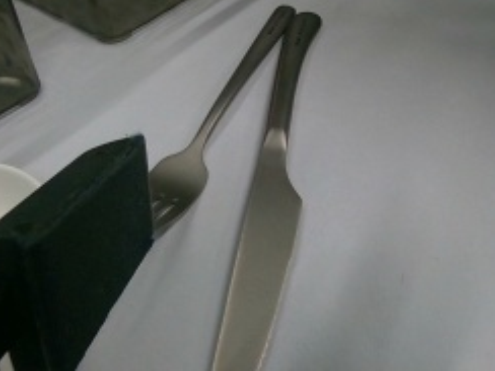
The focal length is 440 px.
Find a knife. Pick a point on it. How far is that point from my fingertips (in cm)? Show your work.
Where the fingertips would meet: pixel (342, 157), depth ≈ 11.4 cm
Knife: pixel (270, 226), depth ≈ 17.0 cm
Forward = object depth - fingertip depth = 17.0 - 11.4 = 5.6 cm
Right of the fingertips ≈ -2.3 cm
Down from the fingertips ≈ 3.0 cm
Distance = sqrt(forward^2 + right^2 + down^2) = sqrt(5.6^2 + (-2.3)^2 + 3.0^2) = 6.8 cm
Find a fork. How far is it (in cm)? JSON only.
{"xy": [179, 173], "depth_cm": 18.1}
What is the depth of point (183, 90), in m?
0.219
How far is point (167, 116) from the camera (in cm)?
20.5
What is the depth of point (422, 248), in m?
0.173
